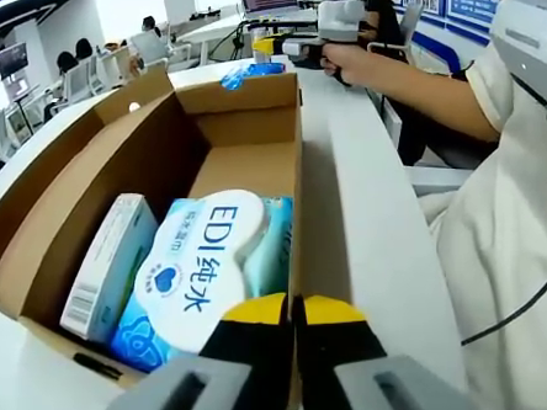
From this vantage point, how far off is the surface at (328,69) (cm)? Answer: The camera is 41 cm from the surface at (328,69).
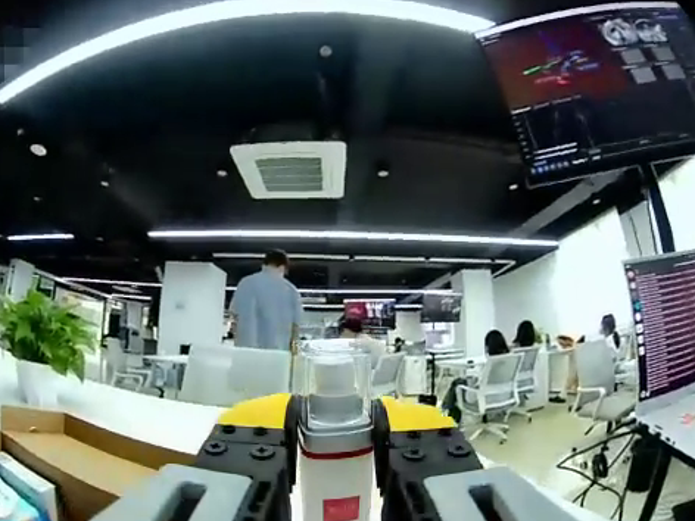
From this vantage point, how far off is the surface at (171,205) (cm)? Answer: The camera is 331 cm from the surface at (171,205).
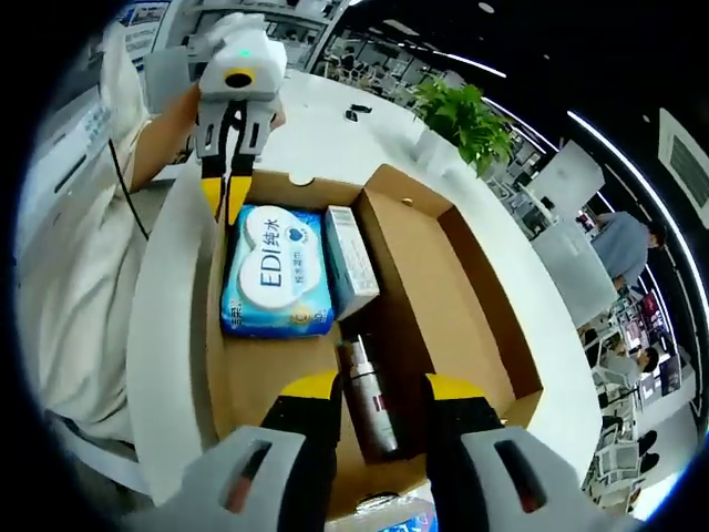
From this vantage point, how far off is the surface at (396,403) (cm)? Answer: The camera is 19 cm from the surface at (396,403).
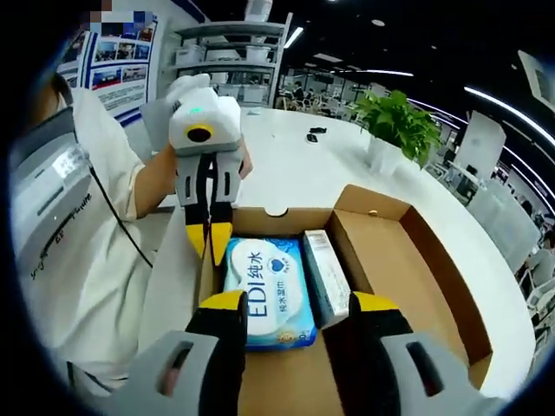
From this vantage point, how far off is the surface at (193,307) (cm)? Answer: The camera is 19 cm from the surface at (193,307).
